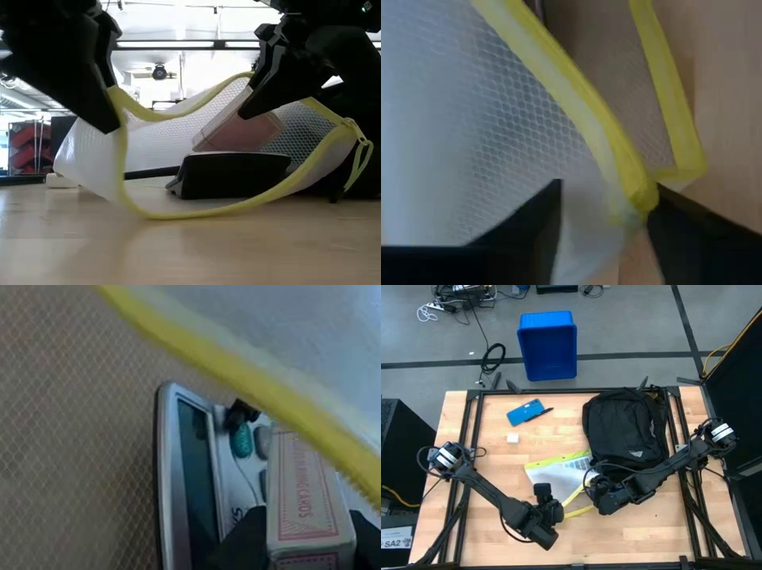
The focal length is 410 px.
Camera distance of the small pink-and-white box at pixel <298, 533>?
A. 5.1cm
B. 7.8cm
B.
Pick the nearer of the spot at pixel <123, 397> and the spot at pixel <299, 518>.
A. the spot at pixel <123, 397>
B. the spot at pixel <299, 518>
B.
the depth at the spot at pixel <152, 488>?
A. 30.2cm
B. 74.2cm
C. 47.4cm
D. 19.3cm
D.
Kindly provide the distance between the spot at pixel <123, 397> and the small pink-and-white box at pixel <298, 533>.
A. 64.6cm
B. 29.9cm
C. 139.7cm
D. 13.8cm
D.
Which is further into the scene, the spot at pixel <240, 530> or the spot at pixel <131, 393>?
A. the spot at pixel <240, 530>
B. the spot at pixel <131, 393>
B.
